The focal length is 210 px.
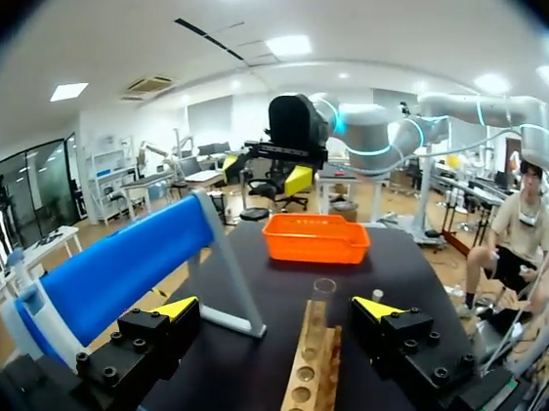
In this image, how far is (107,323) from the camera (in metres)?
0.12

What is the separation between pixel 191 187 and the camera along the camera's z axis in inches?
74.35

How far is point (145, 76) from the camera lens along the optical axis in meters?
2.59

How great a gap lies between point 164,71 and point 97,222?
3420 millimetres

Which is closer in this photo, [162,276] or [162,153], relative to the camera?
[162,276]

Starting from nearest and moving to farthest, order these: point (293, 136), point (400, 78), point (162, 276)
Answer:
point (162, 276) < point (293, 136) < point (400, 78)

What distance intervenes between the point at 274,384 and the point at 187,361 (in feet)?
0.53

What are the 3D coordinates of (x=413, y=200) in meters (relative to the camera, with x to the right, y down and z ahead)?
(2.754, -0.159, 3.452)

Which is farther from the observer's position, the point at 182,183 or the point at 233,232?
the point at 182,183

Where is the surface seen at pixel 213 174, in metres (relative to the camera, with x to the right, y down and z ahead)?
(-0.693, -0.365, 2.285)

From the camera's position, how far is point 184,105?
211.77 inches

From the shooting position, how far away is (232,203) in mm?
3647

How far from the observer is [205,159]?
541.8 centimetres

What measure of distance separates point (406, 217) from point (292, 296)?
2.58 metres

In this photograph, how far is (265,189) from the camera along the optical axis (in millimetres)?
2320

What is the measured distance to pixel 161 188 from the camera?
4.54 meters

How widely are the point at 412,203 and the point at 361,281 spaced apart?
12.183ft

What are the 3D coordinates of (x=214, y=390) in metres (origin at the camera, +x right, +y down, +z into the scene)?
(-0.096, 0.289, 0.220)

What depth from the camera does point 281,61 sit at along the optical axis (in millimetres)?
3133

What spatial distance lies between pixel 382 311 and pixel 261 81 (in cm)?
497.2

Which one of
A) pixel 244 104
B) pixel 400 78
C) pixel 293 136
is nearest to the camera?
pixel 293 136

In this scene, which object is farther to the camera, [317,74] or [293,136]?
[317,74]

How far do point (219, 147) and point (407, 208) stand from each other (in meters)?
4.93
